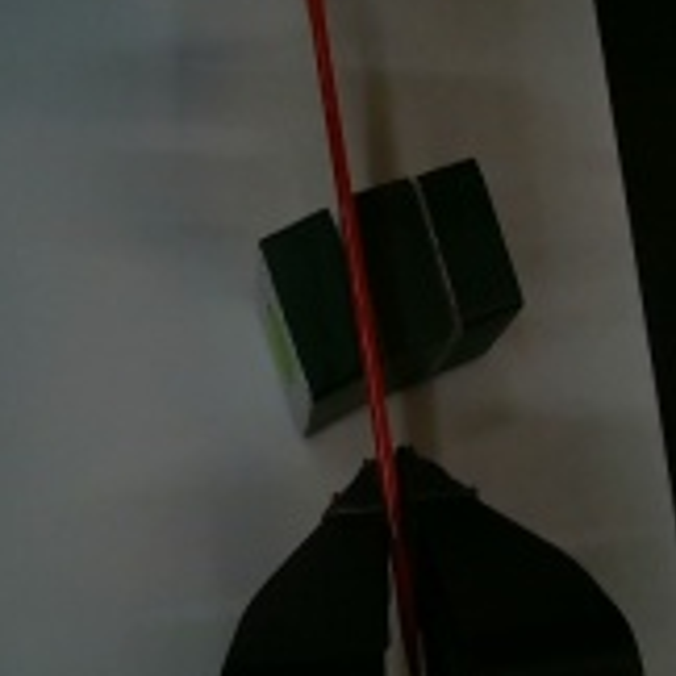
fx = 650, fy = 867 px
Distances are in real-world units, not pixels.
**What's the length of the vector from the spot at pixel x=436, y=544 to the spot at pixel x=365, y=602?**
0.7 inches

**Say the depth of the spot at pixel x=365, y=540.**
Its depth is about 3.9 inches.

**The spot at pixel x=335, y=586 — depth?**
3.4 inches.

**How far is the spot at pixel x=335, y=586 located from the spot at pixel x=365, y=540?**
I get 0.5 inches.

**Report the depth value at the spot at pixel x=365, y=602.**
The depth is 3.3 inches.

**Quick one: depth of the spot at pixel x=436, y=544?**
It's roughly 3.9 inches from the lens.

